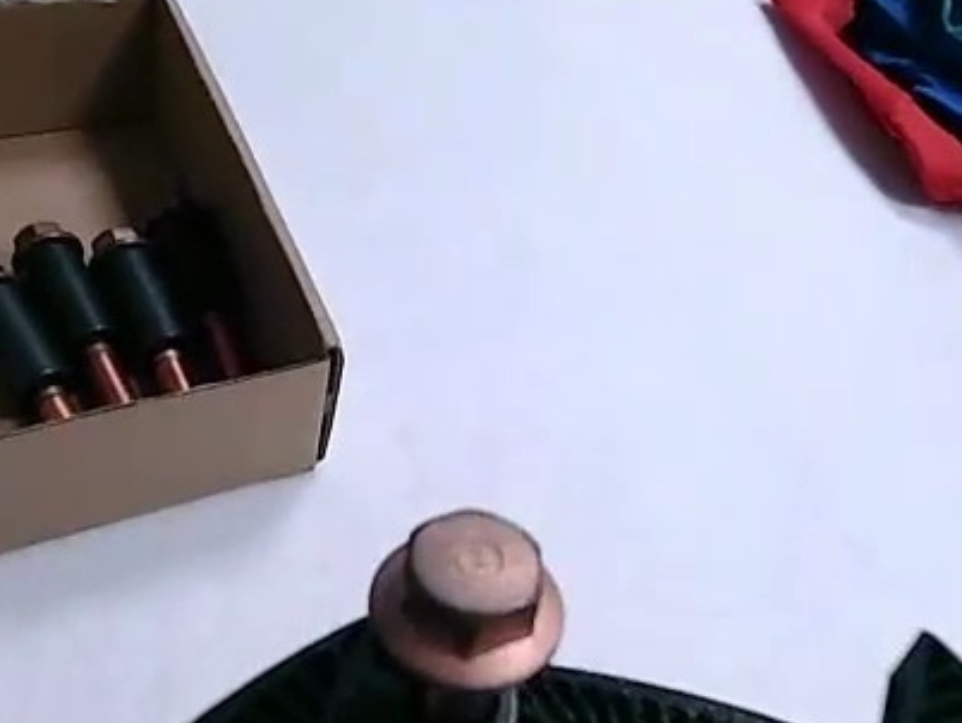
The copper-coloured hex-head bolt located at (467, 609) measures 2 centimetres across.
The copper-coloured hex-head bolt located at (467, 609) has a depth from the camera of 10 centimetres.
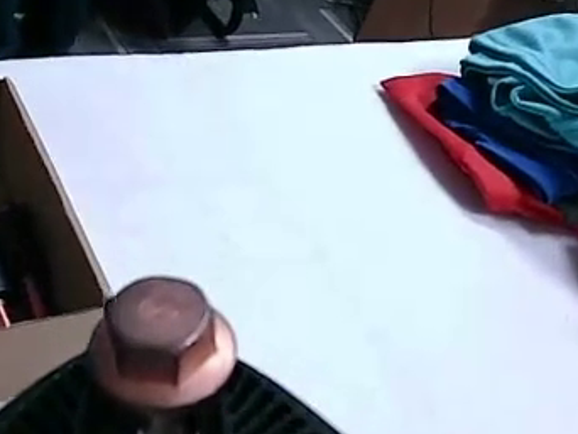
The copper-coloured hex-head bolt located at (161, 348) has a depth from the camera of 11 centimetres.
